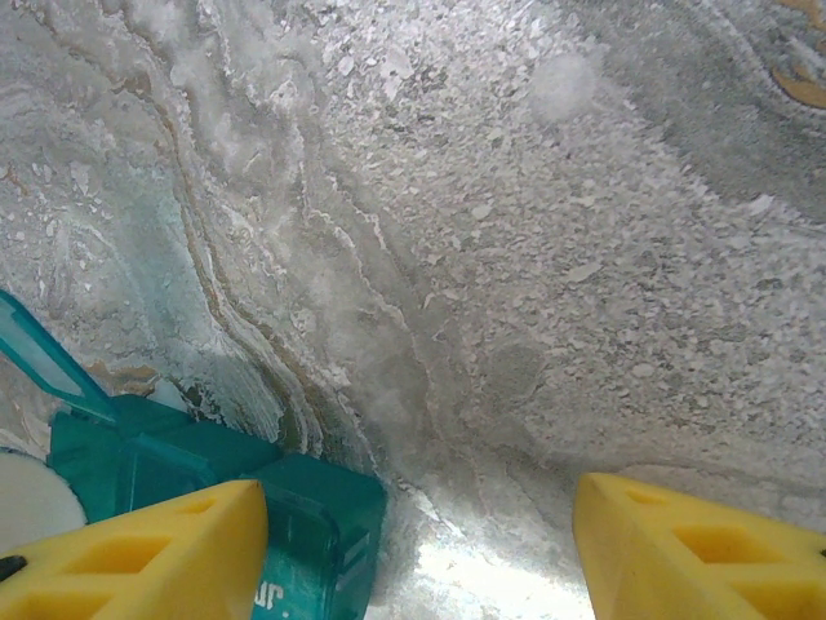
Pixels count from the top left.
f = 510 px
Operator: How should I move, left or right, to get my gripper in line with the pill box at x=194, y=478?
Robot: left
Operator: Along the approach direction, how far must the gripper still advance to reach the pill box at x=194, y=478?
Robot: 10 mm
